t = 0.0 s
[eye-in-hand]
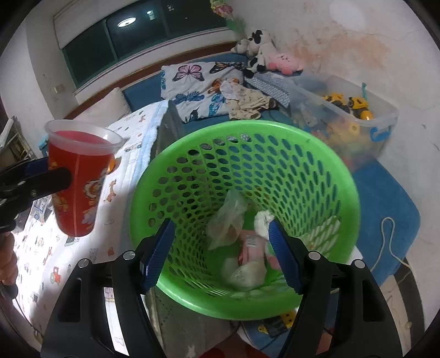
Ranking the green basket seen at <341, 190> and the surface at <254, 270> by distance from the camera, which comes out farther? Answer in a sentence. The surface at <254, 270> sits farther back.
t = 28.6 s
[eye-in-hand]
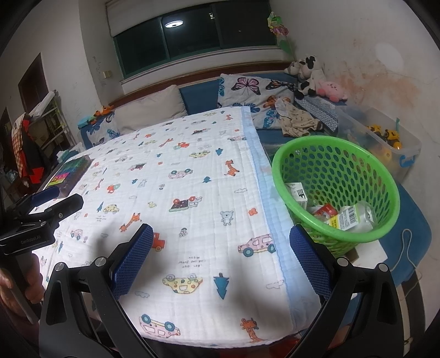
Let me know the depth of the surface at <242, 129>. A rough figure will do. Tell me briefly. Around 46 centimeters.
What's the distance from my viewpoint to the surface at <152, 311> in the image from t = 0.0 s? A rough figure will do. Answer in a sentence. The camera is 11 centimeters from the surface at <152, 311> in the image from t = 0.0 s.
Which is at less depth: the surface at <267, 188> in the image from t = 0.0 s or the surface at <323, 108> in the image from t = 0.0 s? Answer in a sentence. Pretty sure it's the surface at <267, 188> in the image from t = 0.0 s.
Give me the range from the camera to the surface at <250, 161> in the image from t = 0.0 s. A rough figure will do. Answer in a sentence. The surface at <250, 161> in the image from t = 0.0 s sits about 31 centimeters away.
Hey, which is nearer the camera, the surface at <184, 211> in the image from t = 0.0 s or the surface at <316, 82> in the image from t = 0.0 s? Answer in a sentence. It's the surface at <184, 211> in the image from t = 0.0 s.
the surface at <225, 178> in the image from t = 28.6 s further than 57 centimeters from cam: No.
